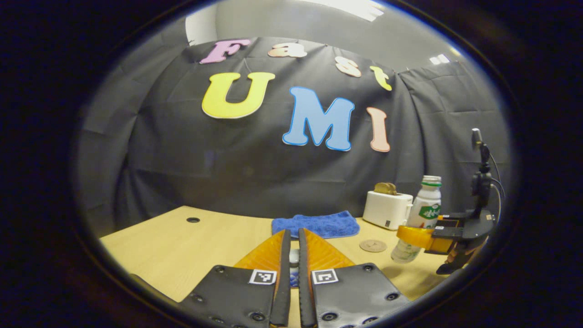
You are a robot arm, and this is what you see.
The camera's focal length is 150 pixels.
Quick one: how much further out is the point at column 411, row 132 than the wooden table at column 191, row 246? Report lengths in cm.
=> 62.9 cm
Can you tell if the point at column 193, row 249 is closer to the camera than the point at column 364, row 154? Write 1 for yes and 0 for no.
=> 1
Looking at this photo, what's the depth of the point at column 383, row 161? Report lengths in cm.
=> 81.3 cm
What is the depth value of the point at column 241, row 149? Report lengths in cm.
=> 65.8 cm
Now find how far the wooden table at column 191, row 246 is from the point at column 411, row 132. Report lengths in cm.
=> 139.4 cm
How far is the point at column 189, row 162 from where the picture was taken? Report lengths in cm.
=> 59.7 cm
